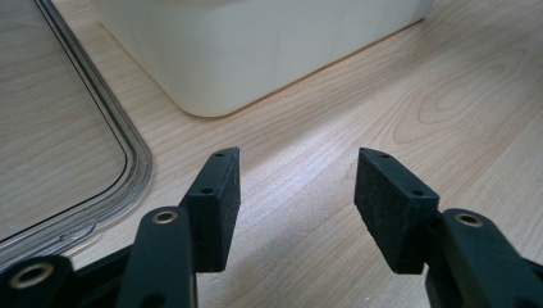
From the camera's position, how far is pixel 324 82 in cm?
20.7

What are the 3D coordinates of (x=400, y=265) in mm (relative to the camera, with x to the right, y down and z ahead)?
(35, 30, 74)

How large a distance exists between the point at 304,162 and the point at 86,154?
11.8 centimetres

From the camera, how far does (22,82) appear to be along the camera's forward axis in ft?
0.597

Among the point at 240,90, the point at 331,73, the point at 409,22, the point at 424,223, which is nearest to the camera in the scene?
the point at 424,223

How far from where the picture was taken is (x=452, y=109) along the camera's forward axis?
0.645 ft

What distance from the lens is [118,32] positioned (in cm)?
19.9

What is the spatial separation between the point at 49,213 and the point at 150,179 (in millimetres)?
45

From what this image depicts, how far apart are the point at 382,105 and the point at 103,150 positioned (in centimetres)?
17.8

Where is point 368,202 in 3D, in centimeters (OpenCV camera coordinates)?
(3.2, 1.6, 9.1)

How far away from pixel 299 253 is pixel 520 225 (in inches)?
4.56

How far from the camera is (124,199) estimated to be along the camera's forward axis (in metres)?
0.134

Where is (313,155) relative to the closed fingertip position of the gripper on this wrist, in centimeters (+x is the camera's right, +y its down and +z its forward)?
(1.4, -0.7, 4.8)

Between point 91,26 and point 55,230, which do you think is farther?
point 91,26

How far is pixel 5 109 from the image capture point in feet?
0.545

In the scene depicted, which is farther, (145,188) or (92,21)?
(92,21)

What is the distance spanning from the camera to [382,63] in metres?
0.229

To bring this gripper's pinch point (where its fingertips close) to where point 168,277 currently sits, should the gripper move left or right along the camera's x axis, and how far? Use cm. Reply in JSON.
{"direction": "left", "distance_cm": 2.8}

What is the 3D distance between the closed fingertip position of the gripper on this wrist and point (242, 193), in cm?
4.0

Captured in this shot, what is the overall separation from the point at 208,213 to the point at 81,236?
0.086m

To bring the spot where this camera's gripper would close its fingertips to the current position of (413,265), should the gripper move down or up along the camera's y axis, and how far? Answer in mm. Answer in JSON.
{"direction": "down", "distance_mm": 22}

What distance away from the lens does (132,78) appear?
0.635 ft

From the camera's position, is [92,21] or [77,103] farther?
[92,21]

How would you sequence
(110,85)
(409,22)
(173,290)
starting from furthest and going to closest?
(409,22)
(110,85)
(173,290)

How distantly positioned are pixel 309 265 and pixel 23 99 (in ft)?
0.647

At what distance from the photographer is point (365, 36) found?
222mm

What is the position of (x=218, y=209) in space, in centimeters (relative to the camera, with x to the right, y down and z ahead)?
(-1.4, 1.4, 7.2)
